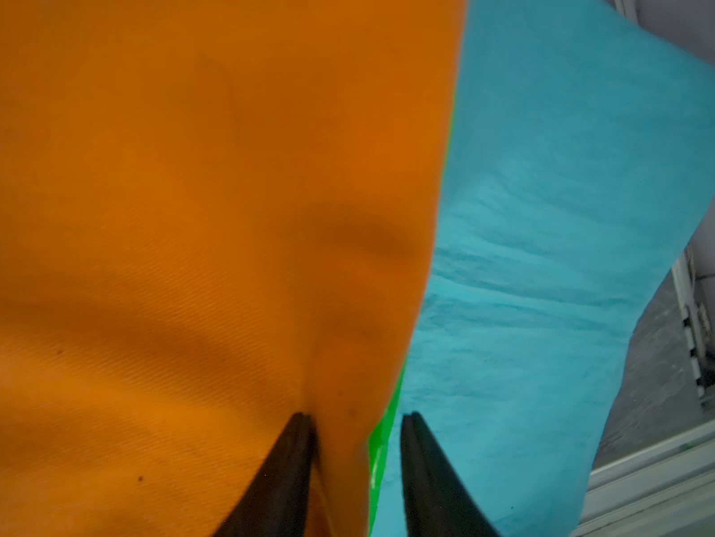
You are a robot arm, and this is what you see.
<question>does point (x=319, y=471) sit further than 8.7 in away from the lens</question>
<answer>nope</answer>
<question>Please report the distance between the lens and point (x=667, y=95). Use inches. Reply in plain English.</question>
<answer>It's about 7.8 in away.</answer>
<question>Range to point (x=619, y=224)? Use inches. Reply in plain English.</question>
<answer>8.2 in, roughly.</answer>
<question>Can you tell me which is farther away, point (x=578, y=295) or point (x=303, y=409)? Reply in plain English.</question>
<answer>The more distant is point (x=578, y=295).</answer>
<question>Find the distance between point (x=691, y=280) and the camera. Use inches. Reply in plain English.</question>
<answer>9.4 in, roughly.</answer>
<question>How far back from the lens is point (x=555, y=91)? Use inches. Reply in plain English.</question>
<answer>Looks like 7.2 in.</answer>
